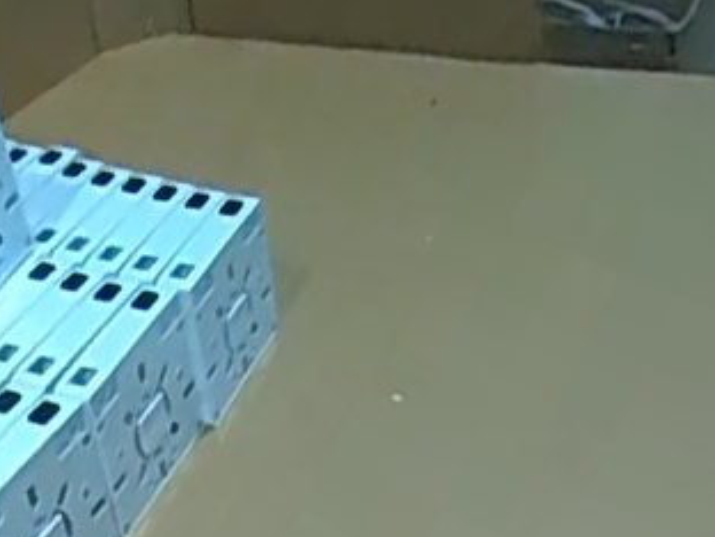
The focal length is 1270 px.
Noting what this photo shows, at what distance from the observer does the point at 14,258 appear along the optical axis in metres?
0.62

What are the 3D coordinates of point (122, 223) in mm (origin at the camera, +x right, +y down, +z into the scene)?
(-121, -23, 653)

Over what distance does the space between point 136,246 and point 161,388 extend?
7.9cm

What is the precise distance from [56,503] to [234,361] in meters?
0.16

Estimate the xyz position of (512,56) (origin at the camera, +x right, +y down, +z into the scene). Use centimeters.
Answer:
(12.0, -16.6, 102.6)

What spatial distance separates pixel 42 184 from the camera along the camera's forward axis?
27.47 inches

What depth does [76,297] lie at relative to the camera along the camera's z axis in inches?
23.76

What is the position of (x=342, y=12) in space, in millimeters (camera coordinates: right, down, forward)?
(-14, -215, 1095)

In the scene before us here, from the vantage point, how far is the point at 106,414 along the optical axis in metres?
0.56

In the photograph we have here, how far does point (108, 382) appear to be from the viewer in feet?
1.82

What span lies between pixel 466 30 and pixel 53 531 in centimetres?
60.5

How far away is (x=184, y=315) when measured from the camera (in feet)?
1.99

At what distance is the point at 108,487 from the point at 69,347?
0.07 m

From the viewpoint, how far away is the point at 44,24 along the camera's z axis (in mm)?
1034

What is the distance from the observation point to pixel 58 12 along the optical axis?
40.22 inches

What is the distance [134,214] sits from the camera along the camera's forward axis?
2.176 feet
